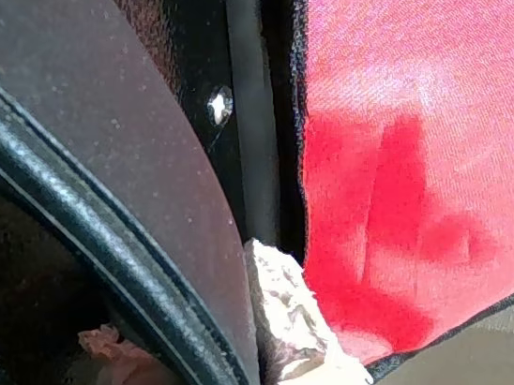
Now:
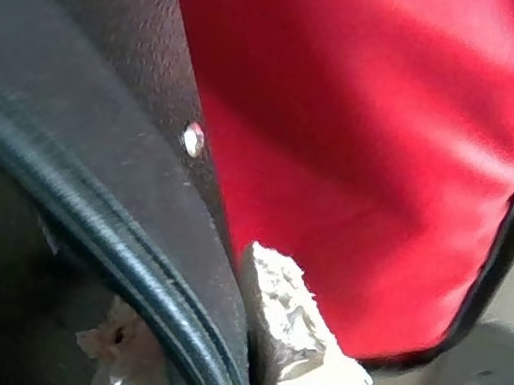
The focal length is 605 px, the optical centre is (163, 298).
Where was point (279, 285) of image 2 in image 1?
on the gripper
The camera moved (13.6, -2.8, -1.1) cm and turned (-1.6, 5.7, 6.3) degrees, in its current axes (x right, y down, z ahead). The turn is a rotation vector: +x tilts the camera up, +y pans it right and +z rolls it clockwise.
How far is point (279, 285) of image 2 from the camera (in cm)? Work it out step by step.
Match in image 1: it moves with the camera, so can't triangulate
Estimated depth ≈ 10.2 cm
